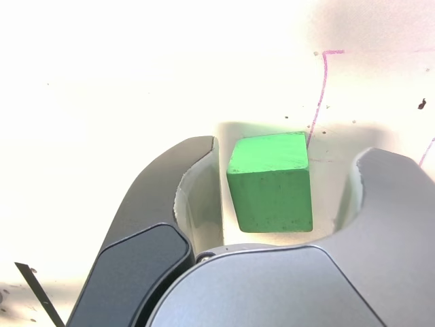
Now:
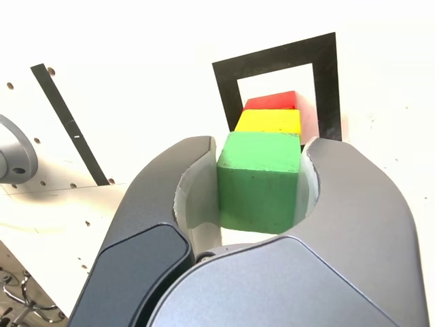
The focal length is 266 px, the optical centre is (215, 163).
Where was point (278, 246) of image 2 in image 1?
on the gripper
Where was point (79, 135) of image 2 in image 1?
[49, 303]
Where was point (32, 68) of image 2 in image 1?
[16, 263]
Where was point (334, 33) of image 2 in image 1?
out of view
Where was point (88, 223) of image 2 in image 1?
out of view
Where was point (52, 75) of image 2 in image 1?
[34, 272]
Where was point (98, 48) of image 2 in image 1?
[80, 278]
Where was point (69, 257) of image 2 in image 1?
out of view
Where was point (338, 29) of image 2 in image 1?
out of view
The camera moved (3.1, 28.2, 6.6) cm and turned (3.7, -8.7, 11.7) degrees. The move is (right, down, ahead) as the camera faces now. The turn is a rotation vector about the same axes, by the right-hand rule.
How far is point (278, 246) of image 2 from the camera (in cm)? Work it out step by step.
Match in image 1: it moves with the camera, so can't triangulate
Depth by eye ~ 6.1 cm
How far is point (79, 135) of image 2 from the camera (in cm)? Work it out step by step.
Match in image 1: (49, 303)
Lens distortion: small
With the camera's turn undone = (49, 303) rotated by (-3.7, 8.7, -11.7) degrees = (127, 341)
Disparity in y = 341 - 135 = 206 px
Pixels from centre = 341 - 163 = 178 px
Depth = (focal length * move down - pixels from centre * move ahead) / disparity = (266 * 28.2 - 178 * 6.6) / 206 = (7501.2 - 1174.8) / 206 = 6326.4 / 206 = 30.7 cm
